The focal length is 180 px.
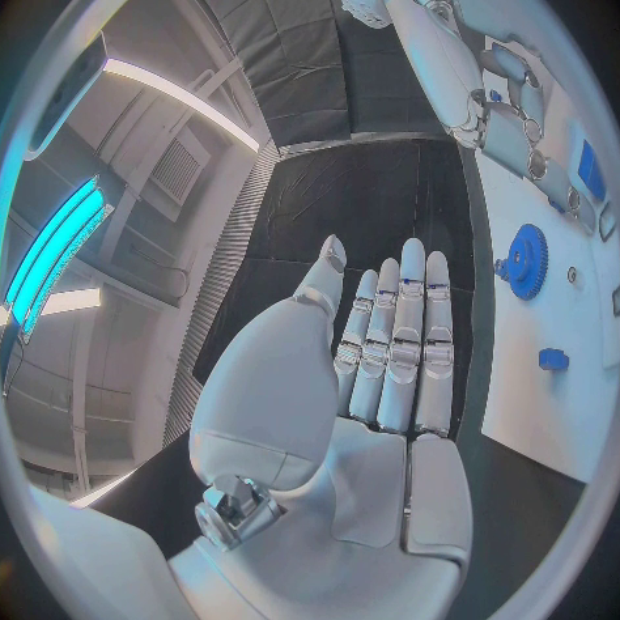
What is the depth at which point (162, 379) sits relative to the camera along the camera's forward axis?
4.488ft

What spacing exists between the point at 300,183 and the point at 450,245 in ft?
3.194

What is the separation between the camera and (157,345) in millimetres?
1410

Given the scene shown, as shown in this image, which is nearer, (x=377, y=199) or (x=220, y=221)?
(x=377, y=199)

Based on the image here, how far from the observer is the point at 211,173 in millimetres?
1844

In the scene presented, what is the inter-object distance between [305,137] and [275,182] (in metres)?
0.363

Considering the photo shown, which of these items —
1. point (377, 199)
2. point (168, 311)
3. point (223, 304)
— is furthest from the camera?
point (168, 311)

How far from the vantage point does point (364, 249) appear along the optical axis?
815 millimetres

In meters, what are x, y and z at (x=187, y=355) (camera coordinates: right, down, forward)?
(-1.078, 0.313, 1.338)

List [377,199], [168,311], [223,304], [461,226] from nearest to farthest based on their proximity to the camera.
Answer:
[461,226] → [377,199] → [223,304] → [168,311]

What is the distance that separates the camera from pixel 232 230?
149.6cm

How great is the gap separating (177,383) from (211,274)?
873 millimetres

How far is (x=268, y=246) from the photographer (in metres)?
1.129

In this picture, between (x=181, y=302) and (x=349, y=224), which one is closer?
(x=349, y=224)

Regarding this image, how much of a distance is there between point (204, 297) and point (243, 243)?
1.752 feet

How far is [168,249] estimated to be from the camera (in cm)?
167.9

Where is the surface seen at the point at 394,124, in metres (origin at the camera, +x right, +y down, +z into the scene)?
(0.575, -1.028, 0.901)

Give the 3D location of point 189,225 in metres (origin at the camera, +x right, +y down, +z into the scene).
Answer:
(-1.406, -0.788, 1.716)

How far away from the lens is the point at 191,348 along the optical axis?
1.340m

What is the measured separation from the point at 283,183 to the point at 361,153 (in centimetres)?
58.9

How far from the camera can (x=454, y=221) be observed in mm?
638

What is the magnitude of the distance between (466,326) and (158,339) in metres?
2.350

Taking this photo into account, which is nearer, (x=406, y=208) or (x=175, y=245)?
(x=406, y=208)
